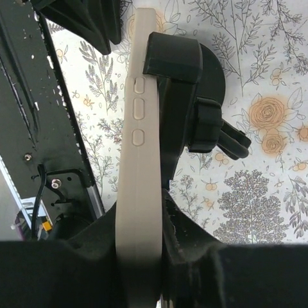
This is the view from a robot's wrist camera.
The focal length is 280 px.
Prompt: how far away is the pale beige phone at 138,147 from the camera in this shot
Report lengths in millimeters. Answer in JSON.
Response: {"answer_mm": 86}

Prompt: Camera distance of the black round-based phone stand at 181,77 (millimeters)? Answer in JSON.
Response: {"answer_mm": 107}

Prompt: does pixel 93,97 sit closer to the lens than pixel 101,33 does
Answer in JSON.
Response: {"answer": false}

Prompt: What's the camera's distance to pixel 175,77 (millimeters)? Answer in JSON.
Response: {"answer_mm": 107}

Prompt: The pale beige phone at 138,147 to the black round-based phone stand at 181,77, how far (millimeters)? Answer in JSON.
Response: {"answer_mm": 38}

